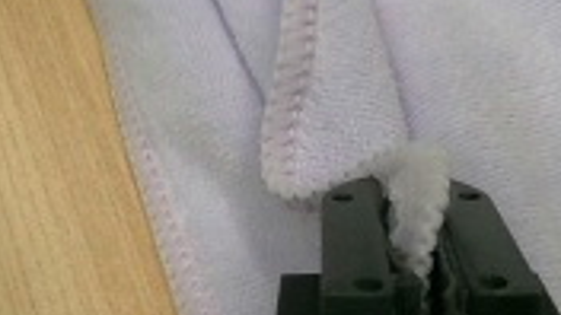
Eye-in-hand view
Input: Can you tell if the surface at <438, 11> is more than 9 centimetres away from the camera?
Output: yes
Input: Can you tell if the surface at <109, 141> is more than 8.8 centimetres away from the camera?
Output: yes
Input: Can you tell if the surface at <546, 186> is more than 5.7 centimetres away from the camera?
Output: yes
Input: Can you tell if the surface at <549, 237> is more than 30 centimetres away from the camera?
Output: no
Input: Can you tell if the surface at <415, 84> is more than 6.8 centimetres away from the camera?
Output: yes
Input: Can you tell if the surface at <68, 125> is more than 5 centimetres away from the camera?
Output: yes
